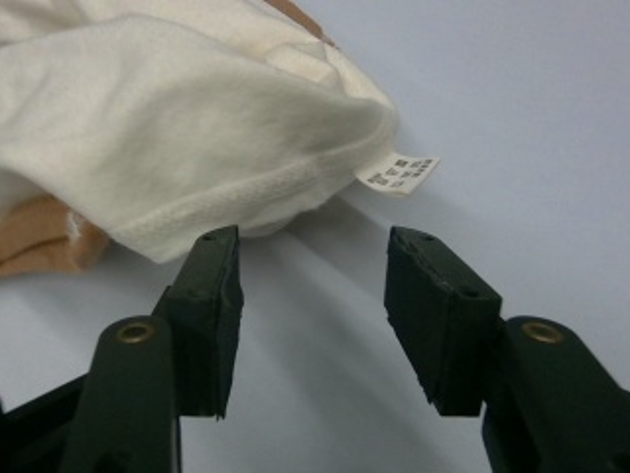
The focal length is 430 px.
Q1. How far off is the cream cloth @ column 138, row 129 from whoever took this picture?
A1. 8.6 cm

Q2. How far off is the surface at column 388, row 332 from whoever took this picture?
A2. 12.6 cm

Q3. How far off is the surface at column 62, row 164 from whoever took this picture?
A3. 8.3 cm

